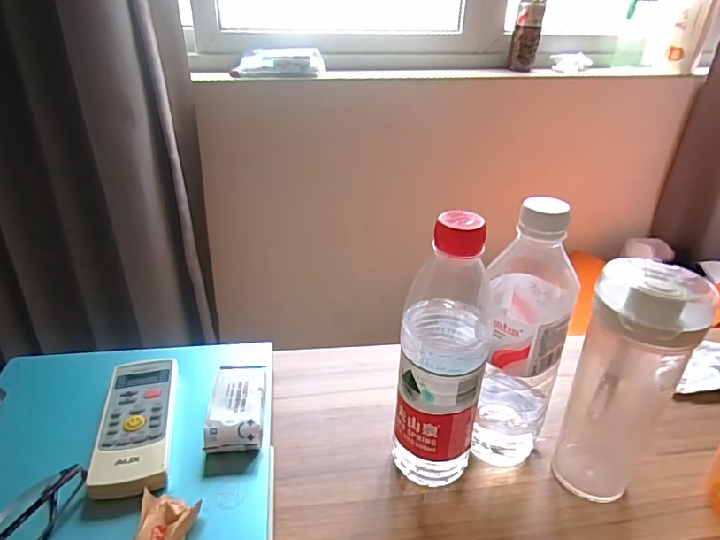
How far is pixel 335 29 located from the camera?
4.130 ft

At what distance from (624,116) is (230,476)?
4.785 feet

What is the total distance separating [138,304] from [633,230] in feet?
4.684

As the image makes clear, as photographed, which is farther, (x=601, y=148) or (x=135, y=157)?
(x=601, y=148)

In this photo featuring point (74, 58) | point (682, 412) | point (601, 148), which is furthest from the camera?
point (601, 148)

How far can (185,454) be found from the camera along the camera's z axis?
1.308 feet

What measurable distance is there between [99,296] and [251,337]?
1.334 feet

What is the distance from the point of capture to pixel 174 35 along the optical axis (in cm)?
97.8

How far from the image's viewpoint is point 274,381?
0.500 m

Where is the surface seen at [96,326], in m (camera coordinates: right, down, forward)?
(-0.682, 0.145, 1.286)

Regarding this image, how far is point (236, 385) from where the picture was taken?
43.1 cm

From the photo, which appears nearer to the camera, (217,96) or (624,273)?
(624,273)

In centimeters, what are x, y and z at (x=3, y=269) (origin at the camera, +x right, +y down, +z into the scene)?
(-81.6, -0.1, 113.8)

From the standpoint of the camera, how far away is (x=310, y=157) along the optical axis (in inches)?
55.76

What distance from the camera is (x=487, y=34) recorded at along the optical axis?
1.267 meters

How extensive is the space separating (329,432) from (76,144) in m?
0.984

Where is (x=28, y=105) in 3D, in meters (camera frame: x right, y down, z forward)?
(-0.671, -0.332, 1.005)

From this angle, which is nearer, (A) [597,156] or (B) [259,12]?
(B) [259,12]

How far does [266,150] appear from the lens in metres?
1.364

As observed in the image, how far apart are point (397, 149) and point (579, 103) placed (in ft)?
1.750

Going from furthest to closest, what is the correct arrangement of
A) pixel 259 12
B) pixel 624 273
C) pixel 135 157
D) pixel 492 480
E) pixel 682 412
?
pixel 259 12, pixel 135 157, pixel 682 412, pixel 492 480, pixel 624 273

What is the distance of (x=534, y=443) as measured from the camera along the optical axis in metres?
0.444

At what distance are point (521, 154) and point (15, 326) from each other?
1.427m
